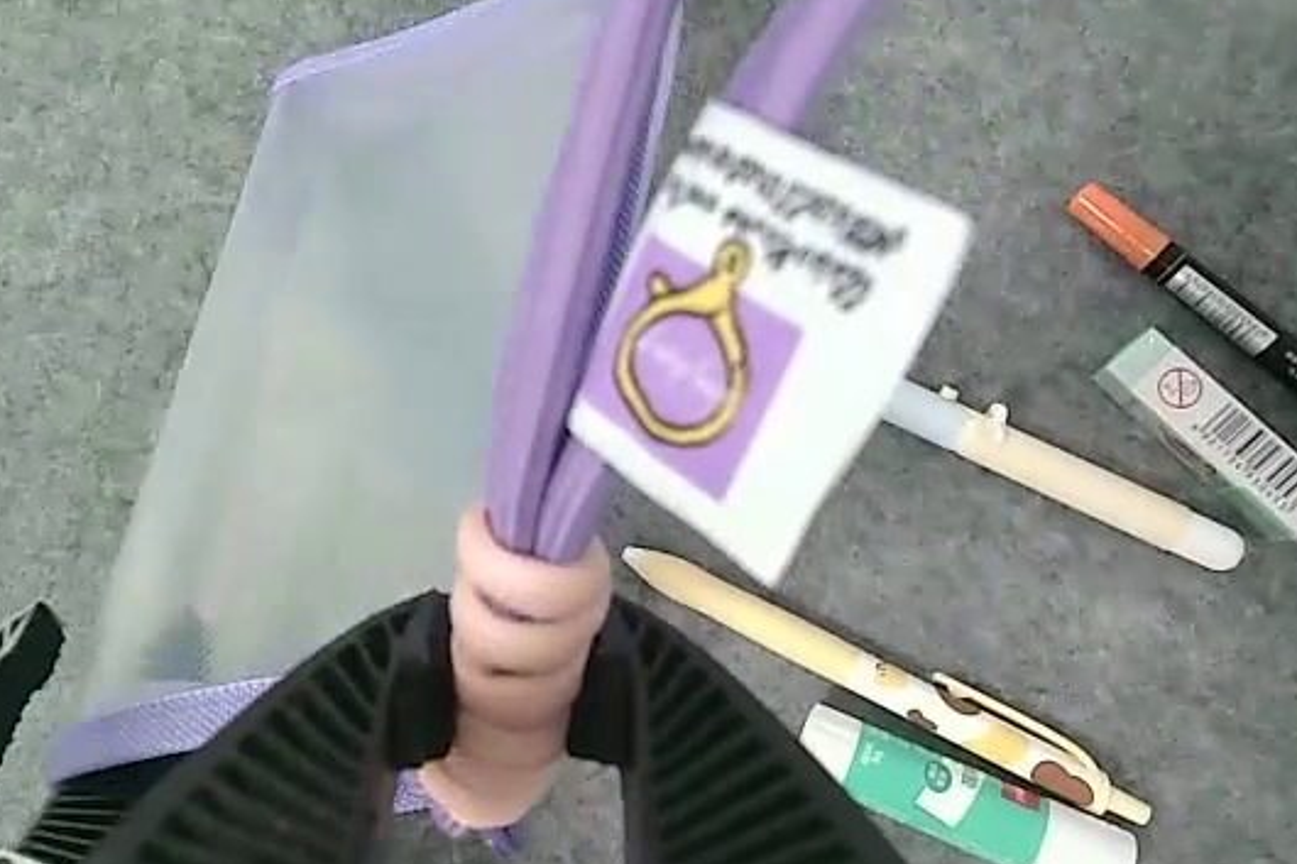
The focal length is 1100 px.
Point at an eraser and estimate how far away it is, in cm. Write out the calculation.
Position in the image: (1219, 436)
Edge pixels: (1192, 466), (1246, 406)
Size in the image = sqrt((1246 - 1192)**2 + (466 - 406)**2) = 81 px
True size ~ 1.9 cm
Distance from the camera = focal length * true size / size in the image = 1100 * 1.9 / 81 = 25.8 cm
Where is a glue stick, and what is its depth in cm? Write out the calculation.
Position in the image: (962, 791)
Edge pixels: (950, 846), (981, 772)
Size in the image = sqrt((981 - 950)**2 + (846 - 772)**2) = 80 px
True size ~ 1.9 cm
Distance from the camera = focal length * true size / size in the image = 1100 * 1.9 / 80 = 26.1 cm
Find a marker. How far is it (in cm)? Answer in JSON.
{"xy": [1210, 302], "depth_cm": 28.4}
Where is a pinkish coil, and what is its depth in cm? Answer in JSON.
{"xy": [524, 706], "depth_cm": 11.8}
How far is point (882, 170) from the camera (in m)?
0.310
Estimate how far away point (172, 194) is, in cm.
35.2
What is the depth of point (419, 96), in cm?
33.9
